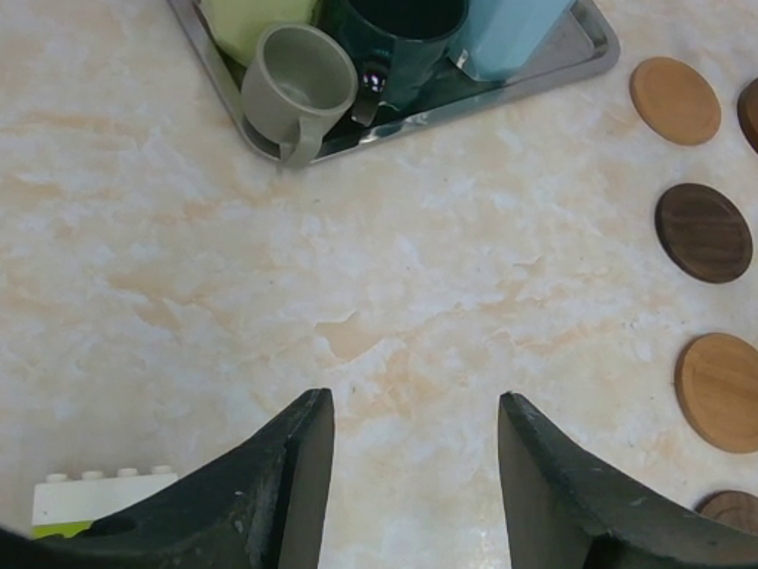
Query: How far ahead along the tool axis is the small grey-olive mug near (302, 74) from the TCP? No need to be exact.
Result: 31 centimeters
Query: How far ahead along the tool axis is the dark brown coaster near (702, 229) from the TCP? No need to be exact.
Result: 31 centimeters
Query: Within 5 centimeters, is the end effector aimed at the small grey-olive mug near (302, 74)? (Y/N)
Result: N
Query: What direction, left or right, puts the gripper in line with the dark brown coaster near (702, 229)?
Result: Right
